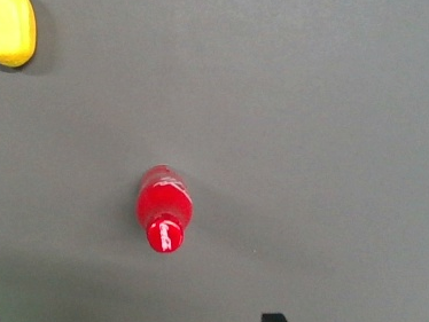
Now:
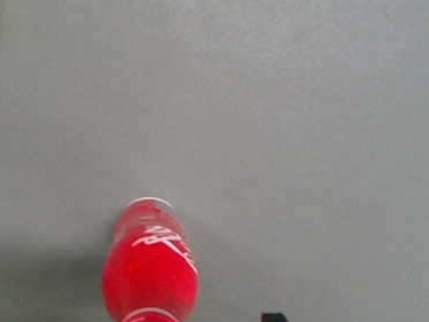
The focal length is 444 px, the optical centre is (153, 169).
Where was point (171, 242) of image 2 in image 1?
[176, 184]
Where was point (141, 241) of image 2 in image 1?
[157, 184]
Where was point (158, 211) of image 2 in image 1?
[168, 170]
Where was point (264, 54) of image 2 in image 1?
[236, 64]
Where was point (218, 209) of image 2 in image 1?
[209, 170]
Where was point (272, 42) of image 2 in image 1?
[241, 56]
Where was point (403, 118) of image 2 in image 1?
[333, 104]
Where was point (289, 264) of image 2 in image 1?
[259, 206]
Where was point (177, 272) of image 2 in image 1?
[178, 199]
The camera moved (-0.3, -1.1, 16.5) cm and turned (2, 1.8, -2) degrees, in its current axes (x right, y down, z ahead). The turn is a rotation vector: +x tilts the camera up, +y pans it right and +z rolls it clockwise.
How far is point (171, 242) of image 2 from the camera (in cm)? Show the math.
In image 1: (176, 184)
Lens distortion: small
Corrected for the turn = (176, 184) rotated by (-2, -1.8, 2) degrees = (161, 200)
Disparity in y = 200 - 242 = -42 px
Pixels from centre = 200 - 169 = 31 px
Depth = (focal length * move down - pixels from centre * move ahead) / disparity = (444 * (-1.1) - 31 * 16.5) / (-42) = (-488.4 - 511.5) / (-42) = -999.9 / (-42) = 23.8 cm
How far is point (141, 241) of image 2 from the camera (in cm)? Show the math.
In image 1: (157, 184)
Lens distortion: small
Corrected for the turn = (157, 184) rotated by (-2, -1.8, 2) degrees = (142, 199)
Disparity in y = 199 - 241 = -42 px
Pixels from centre = 199 - 169 = 30 px
Depth = (focal length * move down - pixels from centre * move ahead) / disparity = (444 * (-1.1) - 30 * 16.5) / (-42) = (-488.4 - 495) / (-42) = -983.4 / (-42) = 23.4 cm
